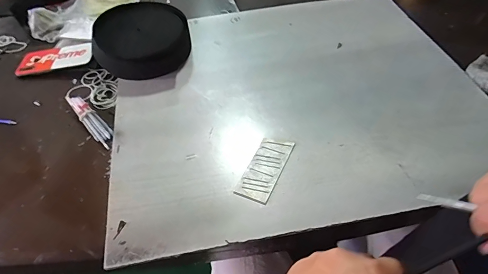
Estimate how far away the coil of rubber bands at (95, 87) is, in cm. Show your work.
Endpoints: (65, 94), (117, 94)
True span ~ 9.9 cm
Span in the image = 117 - 65 = 52 px
Focal length ~ 330 px
Distance from the camera = focal length * true span / span in the image = 330 * 9.9 / 52 = 62.8 cm
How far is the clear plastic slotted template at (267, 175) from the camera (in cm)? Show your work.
Endpoints: (277, 141), (248, 199)
True span ~ 9.6 cm
Span in the image = sqrt((277 - 248)**2 + (199 - 141)**2) = 65 px
Distance from the camera = focal length * true span / span in the image = 330 * 9.6 / 65 = 48.7 cm
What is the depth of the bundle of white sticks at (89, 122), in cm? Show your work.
Endpoints: (66, 96), (110, 148)
True span ~ 12.0 cm
Span in the image = sqrt((110 - 66)**2 + (148 - 96)**2) = 68 px
Distance from the camera = focal length * true span / span in the image = 330 * 12.0 / 68 = 58.2 cm
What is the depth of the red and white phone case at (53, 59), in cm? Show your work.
Endpoints: (17, 66), (92, 53)
True span ~ 15.5 cm
Span in the image = sqrt((92 - 17)**2 + (66 - 53)**2) = 76 px
Distance from the camera = focal length * true span / span in the image = 330 * 15.5 / 76 = 67.3 cm
